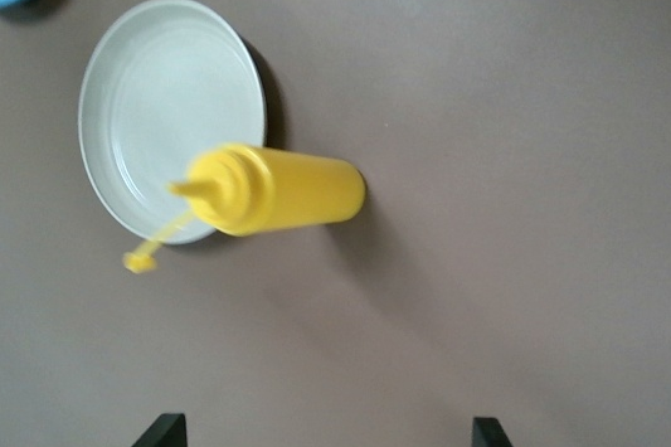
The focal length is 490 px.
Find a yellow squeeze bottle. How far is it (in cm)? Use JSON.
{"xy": [246, 190], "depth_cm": 23.6}
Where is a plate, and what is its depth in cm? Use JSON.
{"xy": [170, 91], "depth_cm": 41.8}
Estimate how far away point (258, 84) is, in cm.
35.7
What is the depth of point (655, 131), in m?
0.288
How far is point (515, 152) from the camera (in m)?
0.319
